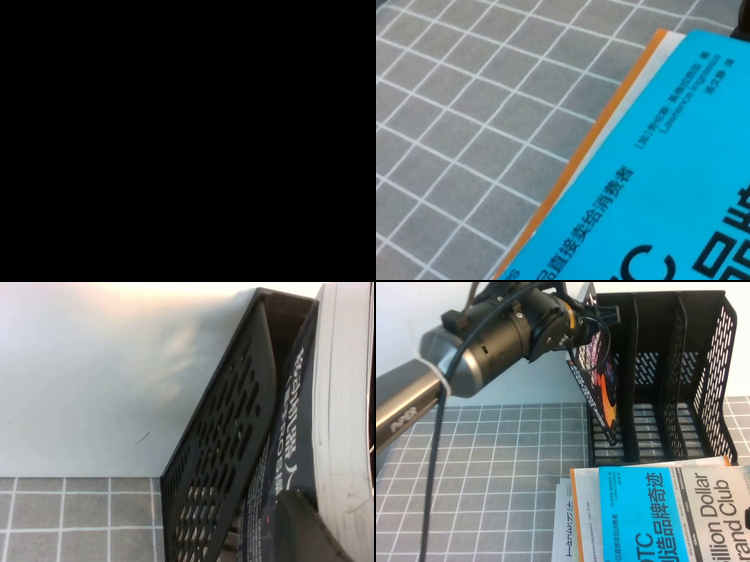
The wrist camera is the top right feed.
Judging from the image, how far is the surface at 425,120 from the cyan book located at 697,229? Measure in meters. 0.350
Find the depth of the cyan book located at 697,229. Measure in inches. 10.0
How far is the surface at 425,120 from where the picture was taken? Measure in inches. 21.9
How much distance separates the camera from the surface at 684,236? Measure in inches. 10.0
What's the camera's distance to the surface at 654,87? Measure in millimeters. 305
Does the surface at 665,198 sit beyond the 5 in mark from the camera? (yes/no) yes
